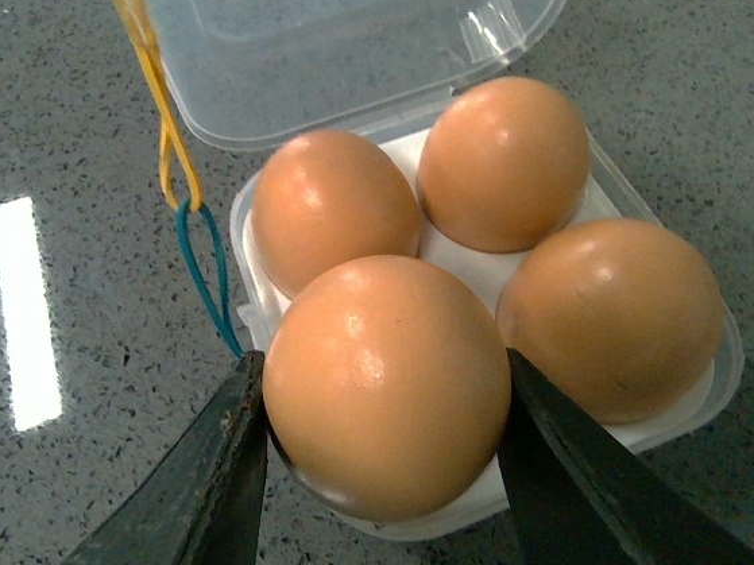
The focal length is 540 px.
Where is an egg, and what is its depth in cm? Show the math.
Location: (386, 383)
Edge pixels: (297, 295), (478, 475)
Apparent size = √((478 - 297)² + (475 - 295)²) = 255 px
Real size ≈ 3.9 cm
Distance from the camera = focal length × real size / apparent size = 540 × 3.9 / 255 = 8.3 cm
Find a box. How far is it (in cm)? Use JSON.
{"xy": [708, 402], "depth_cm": 10.9}
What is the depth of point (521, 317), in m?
0.12
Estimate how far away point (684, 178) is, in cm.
17.5
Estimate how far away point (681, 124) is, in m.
0.19
